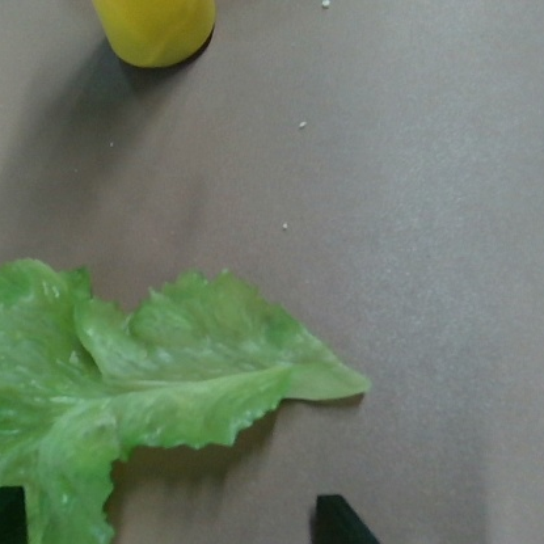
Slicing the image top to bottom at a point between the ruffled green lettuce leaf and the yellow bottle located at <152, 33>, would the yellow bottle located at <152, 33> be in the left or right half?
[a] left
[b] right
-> [b]
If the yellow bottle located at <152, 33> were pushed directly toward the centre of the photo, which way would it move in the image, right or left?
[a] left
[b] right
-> [b]
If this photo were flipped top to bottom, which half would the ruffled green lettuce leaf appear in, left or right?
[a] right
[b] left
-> [b]
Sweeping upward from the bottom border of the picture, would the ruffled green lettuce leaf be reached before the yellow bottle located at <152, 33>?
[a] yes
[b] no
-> [a]
